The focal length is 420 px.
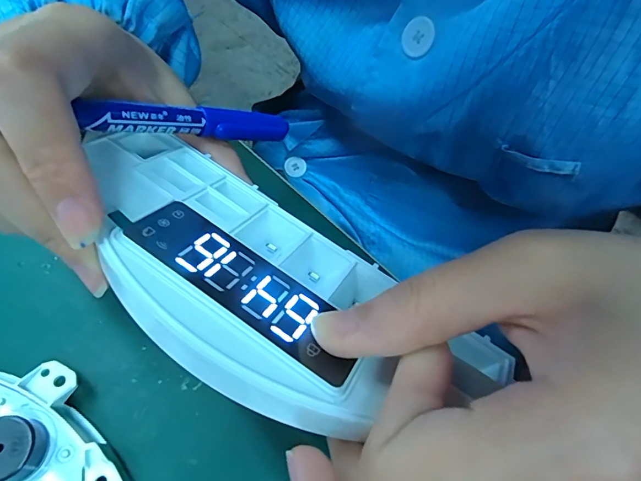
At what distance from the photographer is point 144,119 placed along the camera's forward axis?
14.1 cm

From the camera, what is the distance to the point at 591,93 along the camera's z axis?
0.199m

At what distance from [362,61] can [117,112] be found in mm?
160

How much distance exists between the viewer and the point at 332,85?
271mm

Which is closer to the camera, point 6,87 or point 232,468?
point 6,87

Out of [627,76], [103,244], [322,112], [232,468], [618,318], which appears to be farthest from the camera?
[322,112]

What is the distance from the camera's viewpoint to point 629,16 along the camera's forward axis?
0.180 metres

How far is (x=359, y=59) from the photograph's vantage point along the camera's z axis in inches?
9.87

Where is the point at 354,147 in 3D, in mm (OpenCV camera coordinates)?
(29, -79, 357)

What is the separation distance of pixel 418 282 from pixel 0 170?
0.378 feet

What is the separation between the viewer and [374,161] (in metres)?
0.354

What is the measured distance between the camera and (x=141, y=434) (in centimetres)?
17.1

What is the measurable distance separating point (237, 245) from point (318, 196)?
0.246m

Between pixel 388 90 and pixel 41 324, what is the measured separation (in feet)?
0.697

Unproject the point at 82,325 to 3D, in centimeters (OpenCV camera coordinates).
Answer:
(-10.7, 3.8, 19.0)

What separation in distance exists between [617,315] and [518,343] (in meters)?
0.020

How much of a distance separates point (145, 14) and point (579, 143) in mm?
222

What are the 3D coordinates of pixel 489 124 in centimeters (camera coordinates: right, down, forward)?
(9.8, -6.7, 24.5)

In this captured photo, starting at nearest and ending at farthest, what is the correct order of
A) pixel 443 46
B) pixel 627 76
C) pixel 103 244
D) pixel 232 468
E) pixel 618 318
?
pixel 618 318
pixel 103 244
pixel 232 468
pixel 627 76
pixel 443 46

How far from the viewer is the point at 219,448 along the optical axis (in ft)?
0.556

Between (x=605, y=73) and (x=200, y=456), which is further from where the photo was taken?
(x=605, y=73)

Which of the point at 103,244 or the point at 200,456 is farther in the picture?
the point at 200,456

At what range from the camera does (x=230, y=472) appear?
6.54 inches
